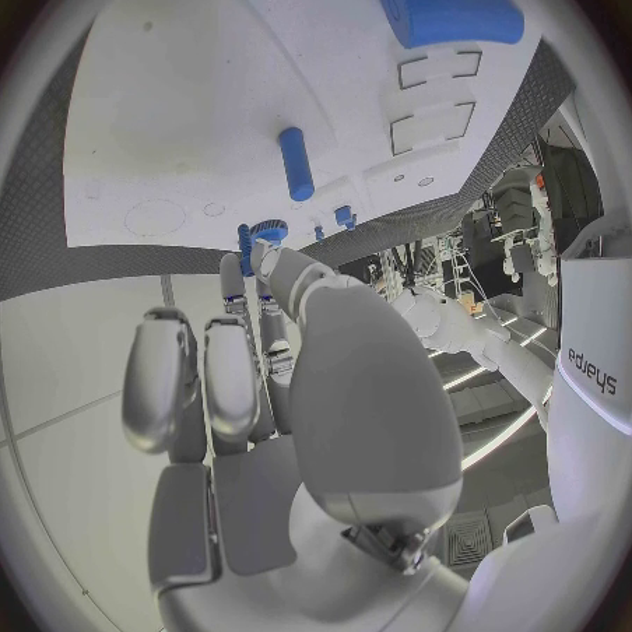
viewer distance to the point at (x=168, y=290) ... 0.827 meters
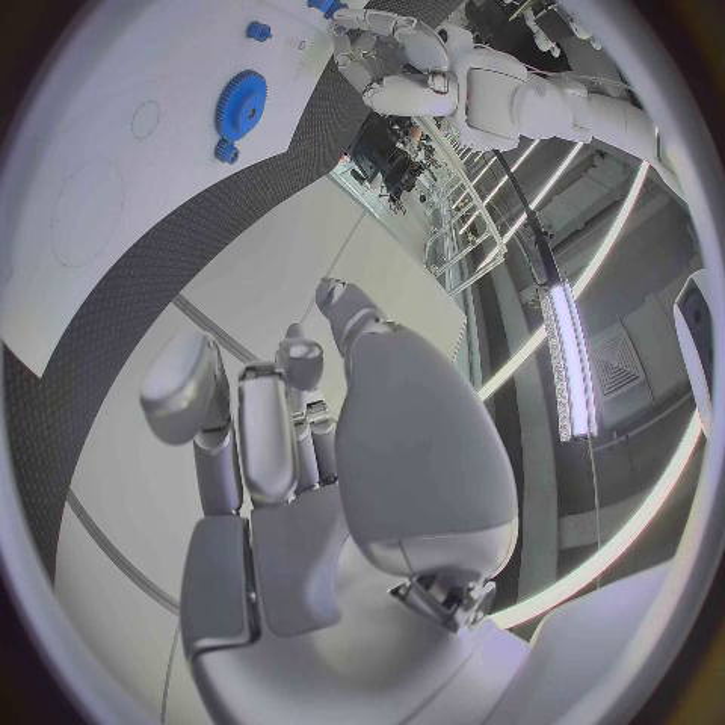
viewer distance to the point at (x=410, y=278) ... 1.140 meters
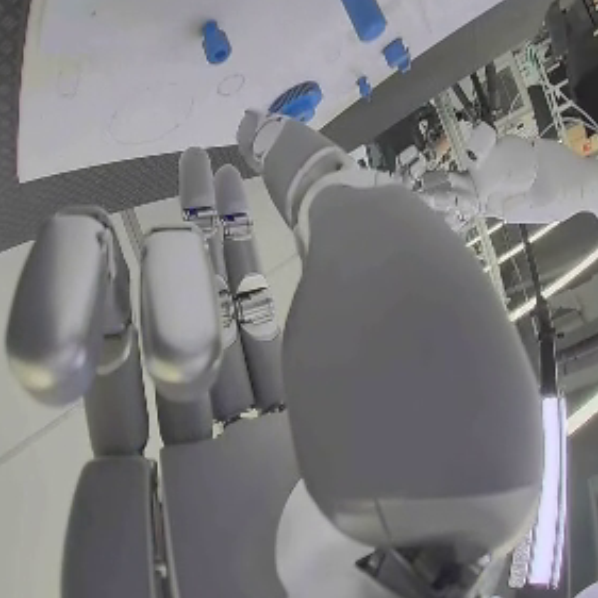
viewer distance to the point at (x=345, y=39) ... 0.194 meters
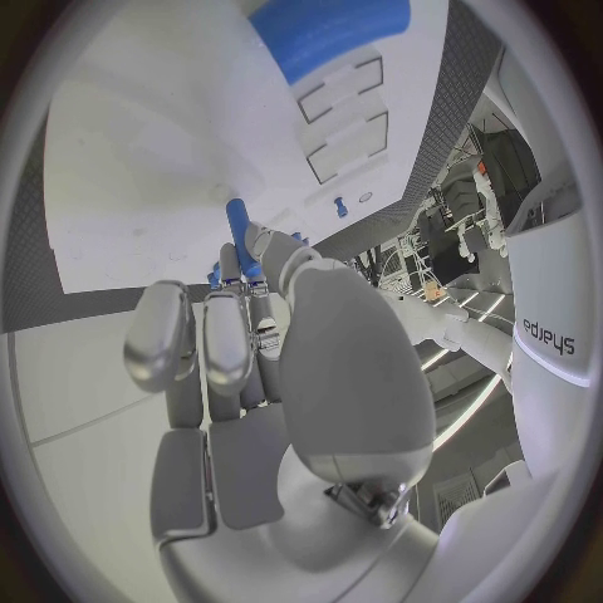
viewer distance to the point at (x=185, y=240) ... 0.156 meters
